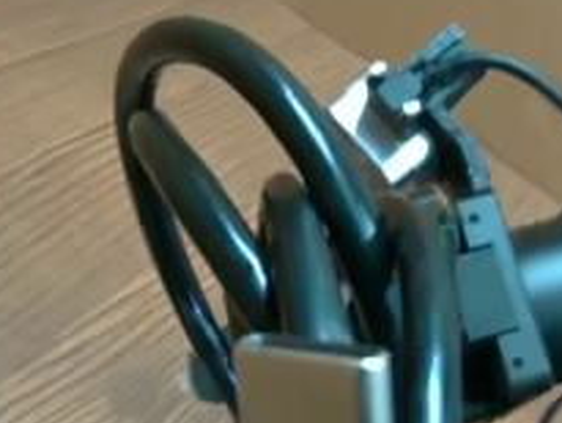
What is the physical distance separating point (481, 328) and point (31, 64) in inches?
21.50

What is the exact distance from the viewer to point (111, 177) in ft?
2.16

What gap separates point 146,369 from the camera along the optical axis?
0.54 meters

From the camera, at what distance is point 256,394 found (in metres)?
0.07

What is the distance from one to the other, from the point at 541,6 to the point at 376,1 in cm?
16.8

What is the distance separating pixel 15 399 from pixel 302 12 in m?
0.59

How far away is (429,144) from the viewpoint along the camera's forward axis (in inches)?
12.05

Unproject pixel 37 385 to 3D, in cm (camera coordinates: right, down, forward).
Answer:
(-13.5, 9.8, 50.1)

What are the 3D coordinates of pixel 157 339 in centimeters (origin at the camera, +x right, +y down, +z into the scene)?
(-7.6, 8.0, 55.8)

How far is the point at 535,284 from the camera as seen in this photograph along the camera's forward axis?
27.6 cm

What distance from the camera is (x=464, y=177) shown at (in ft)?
0.98

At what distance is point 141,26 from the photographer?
32.54 inches

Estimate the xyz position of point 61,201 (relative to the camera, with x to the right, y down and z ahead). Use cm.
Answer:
(-14.5, -0.5, 61.8)

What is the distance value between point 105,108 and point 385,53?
337 millimetres

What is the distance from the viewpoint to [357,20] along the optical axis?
0.94m

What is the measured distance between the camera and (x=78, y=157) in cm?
65.9
